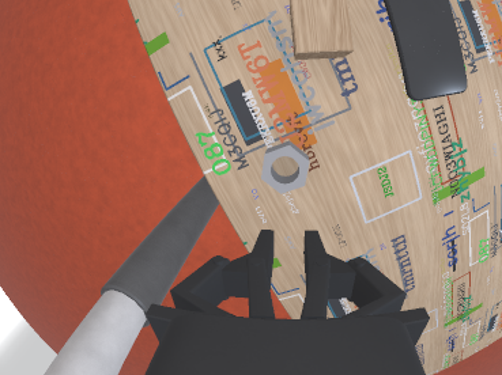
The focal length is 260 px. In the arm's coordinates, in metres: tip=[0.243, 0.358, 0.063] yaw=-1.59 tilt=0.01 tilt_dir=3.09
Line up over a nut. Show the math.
Nut: at (280, 180)
Where the gripper would land: (289, 170)
Gap right in the image ≈ -0.008 m
Gap up in the image ≈ -0.004 m
Image right, in the arm's axes = (cos(yaw), sin(yaw)) = (cos(-1.59), sin(-1.59)) = (-0.019, -1.000)
Image up, in the arm's axes = (-sin(yaw), cos(yaw)) = (1.000, -0.019)
Move = gap right · image right + gap up · image up = -0.008 · (-0.019, -1.000) + (-0.004) · (1.000, -0.019) = (-0.004, 0.008) m
Goal = tip + move = (0.243, 0.358) + (-0.004, 0.008) = (0.239, 0.366) m
Length of the move = √((-0.004)² + 0.008²) = 0.009 m
Lined up before moving (within 0.02 m)? 0.009 < 0.02, so yes
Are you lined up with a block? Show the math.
Block: at (321, 27)
Where the gripper would land: (289, 170)
Gap right in the image ≈ 0.023 m
Gap up in the image ≈ 0.120 m
Image right, in the arm's axes = (cos(yaw), sin(yaw)) = (cos(-1.59), sin(-1.59)) = (-0.019, -1.000)
Image up, in the arm's axes = (-sin(yaw), cos(yaw)) = (1.000, -0.019)
Move = gap right · image right + gap up · image up = 0.023 · (-0.019, -1.000) + 0.120 · (1.000, -0.019) = (0.120, -0.025) m
Goal = tip + move = (0.243, 0.358) + (0.120, -0.025) = (0.363, 0.333) m
Length of the move = √(0.120² + (-0.025)²) = 0.123 m
Lined up (within 0.02 m)? 0.123 ≥ 0.02, so no
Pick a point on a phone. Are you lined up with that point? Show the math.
Phone: at (421, 23)
Where the gripper would land: (289, 170)
Gap right in the image ≈ 0.122 m
Gap up in the image ≈ 0.144 m
Image right, in the arm's axes = (cos(yaw), sin(yaw)) = (cos(-1.59), sin(-1.59)) = (-0.019, -1.000)
Image up, in the arm's axes = (-sin(yaw), cos(yaw)) = (1.000, -0.019)
Move = gap right · image right + gap up · image up = 0.122 · (-0.019, -1.000) + 0.144 · (1.000, -0.019) = (0.142, -0.125) m
Goal = tip + move = (0.243, 0.358) + (0.142, -0.125) = (0.385, 0.233) m
Length of the move = √(0.142² + (-0.125)²) = 0.189 m
Lined up (within 0.02 m)? 0.189 ≥ 0.02, so no
